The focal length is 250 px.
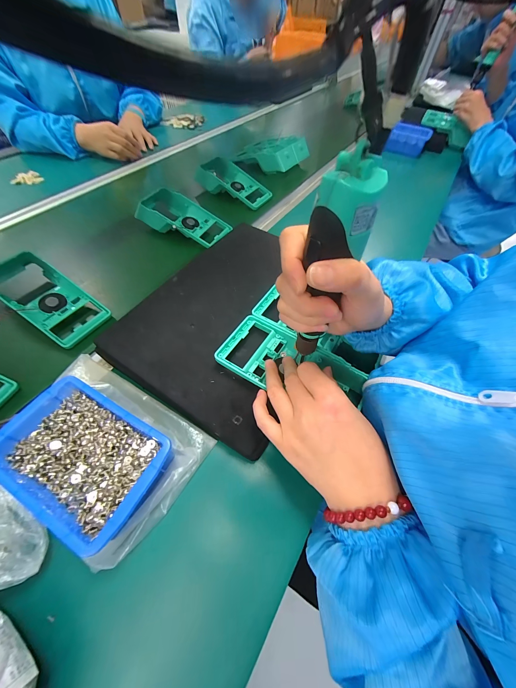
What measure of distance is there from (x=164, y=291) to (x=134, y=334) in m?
0.08

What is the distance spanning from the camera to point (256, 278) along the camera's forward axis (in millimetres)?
396

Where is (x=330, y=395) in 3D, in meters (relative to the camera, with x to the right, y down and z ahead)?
(0.060, 0.043, 0.207)

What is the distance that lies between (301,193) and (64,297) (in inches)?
22.23

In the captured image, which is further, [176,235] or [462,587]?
[176,235]

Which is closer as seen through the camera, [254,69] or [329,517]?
[329,517]

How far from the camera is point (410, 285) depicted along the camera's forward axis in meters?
0.24

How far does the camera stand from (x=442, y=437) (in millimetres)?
175

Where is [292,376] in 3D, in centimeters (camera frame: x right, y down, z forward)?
(3.4, 3.2, 24.6)

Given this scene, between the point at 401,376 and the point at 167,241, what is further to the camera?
the point at 167,241

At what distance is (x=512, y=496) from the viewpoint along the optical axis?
141 millimetres

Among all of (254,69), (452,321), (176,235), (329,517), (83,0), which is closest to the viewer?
(329,517)

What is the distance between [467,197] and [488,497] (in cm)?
106.0

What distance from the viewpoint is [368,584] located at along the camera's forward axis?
16.0 centimetres

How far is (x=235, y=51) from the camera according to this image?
107.6 cm

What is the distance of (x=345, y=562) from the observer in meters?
0.17

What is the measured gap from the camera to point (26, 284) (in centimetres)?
41.7

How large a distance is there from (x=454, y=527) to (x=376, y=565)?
5.5 cm

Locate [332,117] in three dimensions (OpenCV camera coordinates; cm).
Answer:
(34.2, -104.4, 113.9)

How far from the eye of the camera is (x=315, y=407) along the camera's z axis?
0.21m

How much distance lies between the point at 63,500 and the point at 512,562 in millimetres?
316

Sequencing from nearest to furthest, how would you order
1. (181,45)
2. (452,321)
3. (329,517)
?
(329,517) → (452,321) → (181,45)

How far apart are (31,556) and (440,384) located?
0.37 meters
